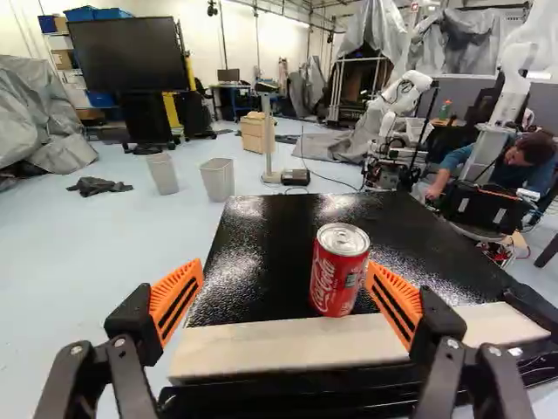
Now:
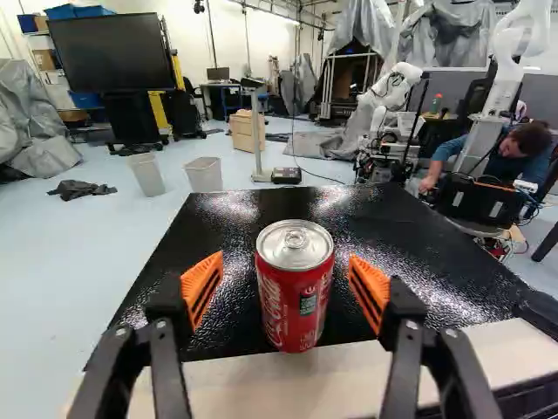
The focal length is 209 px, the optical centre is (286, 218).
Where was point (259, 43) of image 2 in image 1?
[269, 45]
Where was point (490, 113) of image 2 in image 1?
[496, 123]
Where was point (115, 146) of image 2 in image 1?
[129, 144]
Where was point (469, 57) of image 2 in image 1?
[479, 64]
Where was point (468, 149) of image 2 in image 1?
[474, 158]
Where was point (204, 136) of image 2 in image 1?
[214, 136]
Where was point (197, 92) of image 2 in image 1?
[208, 92]
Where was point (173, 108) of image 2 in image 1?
[186, 109]
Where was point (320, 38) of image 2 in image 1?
[329, 41]
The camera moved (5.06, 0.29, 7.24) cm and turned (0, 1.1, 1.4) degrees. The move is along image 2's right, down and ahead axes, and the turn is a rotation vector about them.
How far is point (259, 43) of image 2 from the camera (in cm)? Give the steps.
Same point in image 1: (269, 45)
Lens distortion: small
With the camera's turn undone = (269, 45) rotated by (0, -1.1, -1.4) degrees = (261, 45)
Disparity in x = 261 - 259 = 2 px, too small to triangulate
Estimated depth ≈ 683.3 cm
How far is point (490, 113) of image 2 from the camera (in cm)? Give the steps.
Same point in image 1: (496, 123)
Lens distortion: too large to triangulate
Estimated depth ≈ 105.7 cm
